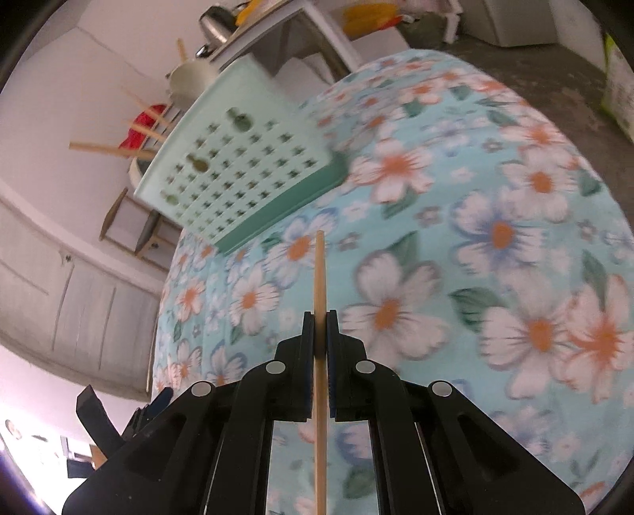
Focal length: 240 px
Depth reading at point (260, 387)? Tell me briefly.
About 0.067 m.
Say how far point (394, 146) is from point (440, 186). Tell me briefly.
About 0.061 m, straight-line.
What's the camera's distance to point (318, 462)? Tell me briefly.
Estimated at 0.088 m.
In this photo, does point (440, 186) lie less than 0.09 m from the point the shot was taken from?
no
distance camera point (508, 210)
Tell me briefly.
Roughly 0.119 m from the viewpoint.
Looking at this photo, would you say point (394, 146) is nearer to the camera than point (233, 227)?
yes
How far into the scene is point (190, 194), counting from the camera? Tell me briefly.
0.212 m from the camera.
